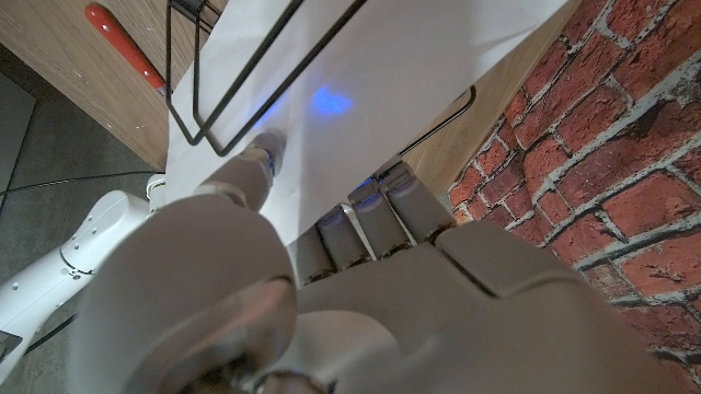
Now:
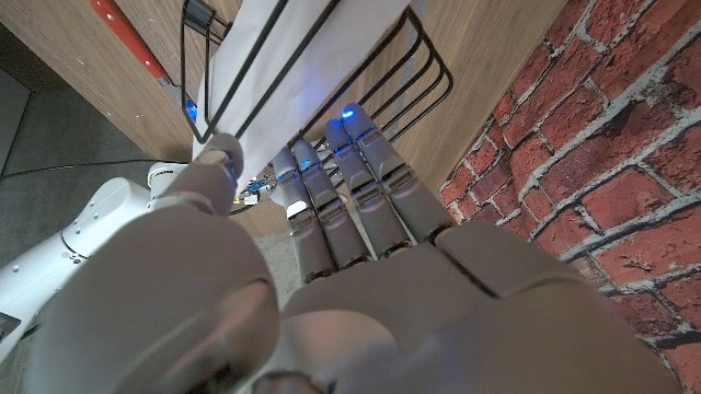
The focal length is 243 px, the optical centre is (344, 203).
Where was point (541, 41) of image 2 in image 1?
[557, 36]
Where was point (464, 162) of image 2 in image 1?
[474, 163]
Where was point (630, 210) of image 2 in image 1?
[658, 217]
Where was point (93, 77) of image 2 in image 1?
[91, 89]
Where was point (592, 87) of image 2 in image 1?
[614, 85]
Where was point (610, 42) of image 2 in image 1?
[635, 37]
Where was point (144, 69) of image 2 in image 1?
[142, 79]
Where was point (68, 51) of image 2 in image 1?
[64, 64]
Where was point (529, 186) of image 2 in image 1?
[544, 189]
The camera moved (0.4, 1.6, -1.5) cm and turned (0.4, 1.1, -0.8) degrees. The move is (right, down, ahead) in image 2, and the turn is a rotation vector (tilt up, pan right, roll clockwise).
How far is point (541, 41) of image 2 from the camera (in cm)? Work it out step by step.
Same point in image 1: (557, 36)
Lens distortion: small, but non-square pixels can throw off triangulation
Estimated depth ≈ 44.7 cm
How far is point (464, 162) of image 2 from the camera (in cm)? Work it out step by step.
Same point in image 1: (474, 163)
Lens distortion: small
Corrected for the turn = (474, 163) rotated by (-0.4, -1.1, 0.8) degrees = (468, 167)
Shift in y = 167 - 162 = 5 px, too small to triangulate
Estimated depth ≈ 76.1 cm
